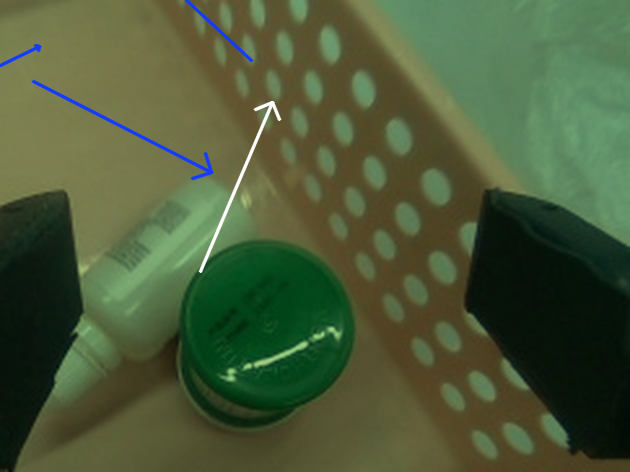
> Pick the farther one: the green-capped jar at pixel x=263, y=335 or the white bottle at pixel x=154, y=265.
white bottle
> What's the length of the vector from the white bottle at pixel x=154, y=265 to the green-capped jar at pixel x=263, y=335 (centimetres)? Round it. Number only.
4
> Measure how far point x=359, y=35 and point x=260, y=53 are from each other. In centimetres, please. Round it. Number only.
5
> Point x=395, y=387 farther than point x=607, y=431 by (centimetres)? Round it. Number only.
10
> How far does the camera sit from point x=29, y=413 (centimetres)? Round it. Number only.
8
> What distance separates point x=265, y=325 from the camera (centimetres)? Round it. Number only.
13
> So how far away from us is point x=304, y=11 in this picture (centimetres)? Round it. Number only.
15
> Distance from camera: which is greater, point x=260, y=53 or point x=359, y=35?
point x=260, y=53
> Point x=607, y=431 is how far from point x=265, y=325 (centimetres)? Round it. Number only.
7
